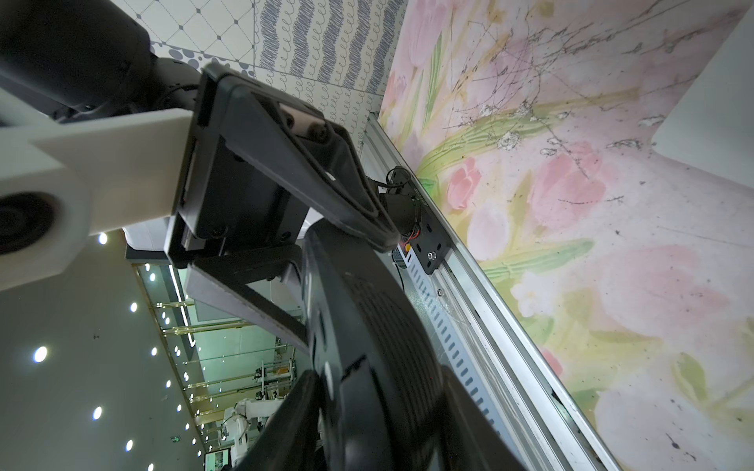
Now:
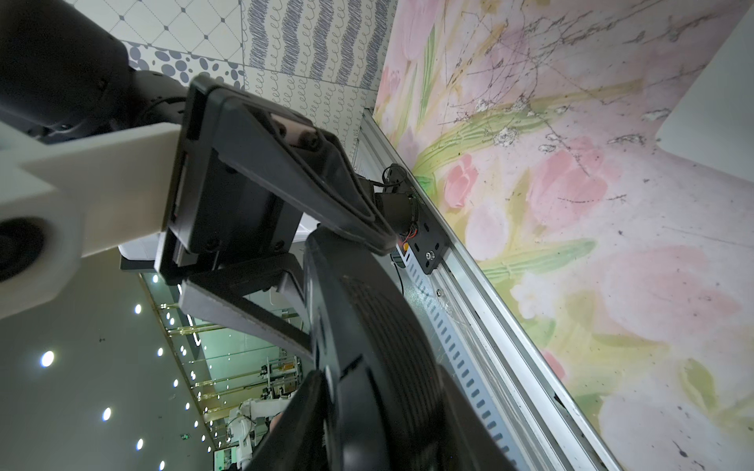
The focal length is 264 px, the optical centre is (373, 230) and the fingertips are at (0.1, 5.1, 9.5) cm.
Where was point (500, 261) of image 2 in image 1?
[501, 261]
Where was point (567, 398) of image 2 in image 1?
[564, 394]
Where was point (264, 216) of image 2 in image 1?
[271, 206]
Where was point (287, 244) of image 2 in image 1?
[293, 235]
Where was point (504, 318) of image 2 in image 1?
[504, 317]
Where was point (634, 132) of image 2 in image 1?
[631, 137]
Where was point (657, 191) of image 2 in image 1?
[652, 193]
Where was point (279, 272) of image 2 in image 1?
[283, 263]
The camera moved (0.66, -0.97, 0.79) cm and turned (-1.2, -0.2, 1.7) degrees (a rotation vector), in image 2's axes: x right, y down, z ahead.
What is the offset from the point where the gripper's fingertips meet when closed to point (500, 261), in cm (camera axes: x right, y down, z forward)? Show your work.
In image 1: (501, 261)
Lens distortion: small
Corrected for the turn = (501, 261) rotated by (1.2, 0.2, -1.7) degrees = (503, 252)
Disparity in y = 252 - 261 = -9 px, too small to triangulate
Depth ~ 28.8 cm
Right of the camera ~ 13.9 cm
Down from the camera ~ 3.2 cm
Offset = (right, down, depth) - fingertips = (13.9, 3.2, 28.8) - (0.1, 5.1, 9.5) = (13.8, -1.9, 19.3) cm
Would closing now pinch that exact spot? no
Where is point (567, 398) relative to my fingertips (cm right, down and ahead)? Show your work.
In image 1: (564, 394)
Lens distortion: small
Corrected for the turn = (564, 394) rotated by (1.2, 0.2, -1.7) degrees = (568, 381)
Disparity in y = 381 - 398 = -17 px
Pixels from centre = 381 - 230 = 151 px
Depth = (focal length * move down - pixels from centre * move ahead) / disparity = (264 * (-0.97) - 151 * 0.79) / (-17) = (-256.08 - 119.29) / (-17) = -375.37 / (-17) = 22.1 cm
Right of the camera ~ 16.3 cm
Down from the camera ~ 13.2 cm
Offset = (right, down, depth) - fingertips = (16.3, 13.2, 22.1) - (0.1, 5.1, 9.5) = (16.2, 8.1, 12.6) cm
Would closing now pinch that exact spot? no
